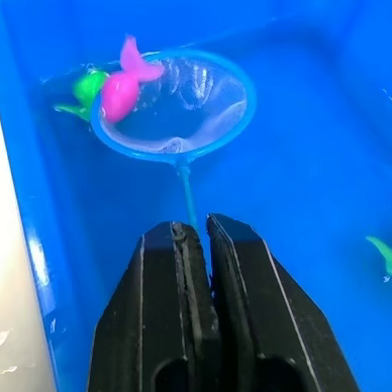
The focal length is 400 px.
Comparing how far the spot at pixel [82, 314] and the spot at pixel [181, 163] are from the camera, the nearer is the spot at pixel [82, 314].
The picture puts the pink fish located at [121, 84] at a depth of 183 millimeters.
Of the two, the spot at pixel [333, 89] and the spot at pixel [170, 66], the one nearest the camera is the spot at pixel [170, 66].
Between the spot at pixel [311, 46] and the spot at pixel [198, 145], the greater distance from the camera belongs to the spot at pixel [311, 46].
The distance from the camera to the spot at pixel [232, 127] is 169 millimeters.
